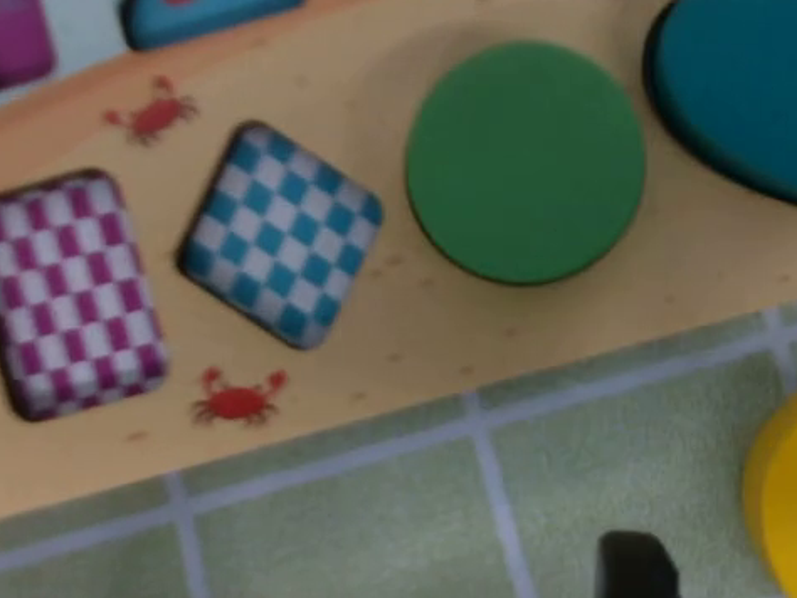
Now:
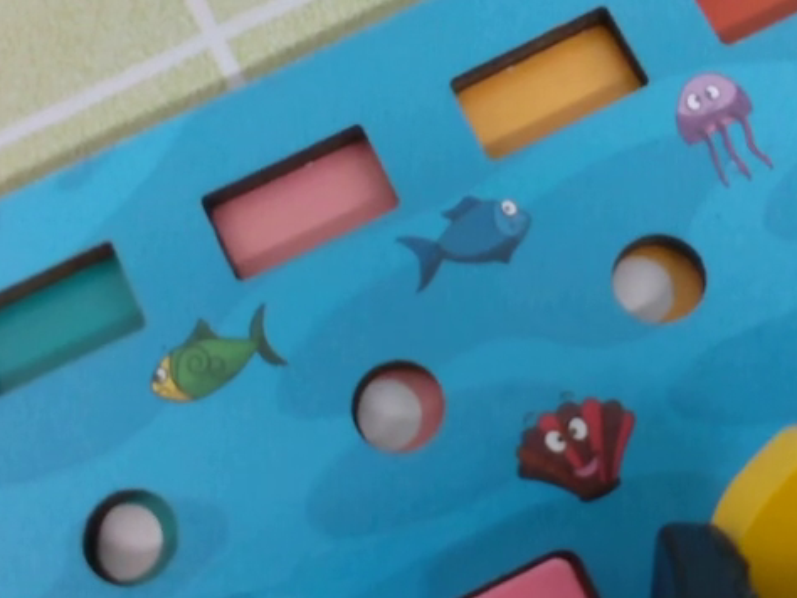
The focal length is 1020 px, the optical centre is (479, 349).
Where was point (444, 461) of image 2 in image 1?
out of view
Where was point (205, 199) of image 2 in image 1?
out of view
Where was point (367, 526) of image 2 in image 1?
out of view
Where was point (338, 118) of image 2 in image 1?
out of view
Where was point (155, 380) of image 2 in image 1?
out of view
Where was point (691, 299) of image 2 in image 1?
out of view
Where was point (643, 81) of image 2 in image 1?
out of view
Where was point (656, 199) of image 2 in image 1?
out of view
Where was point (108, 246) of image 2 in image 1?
out of view
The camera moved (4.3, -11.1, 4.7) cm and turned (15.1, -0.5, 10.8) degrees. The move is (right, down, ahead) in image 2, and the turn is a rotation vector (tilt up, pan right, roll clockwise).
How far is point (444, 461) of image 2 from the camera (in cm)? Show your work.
In image 1: out of view, so can't triangulate
Estimated depth ≈ 14.1 cm
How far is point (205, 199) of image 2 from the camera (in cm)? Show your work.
In image 1: out of view, so can't triangulate
Estimated depth ≈ 15.3 cm
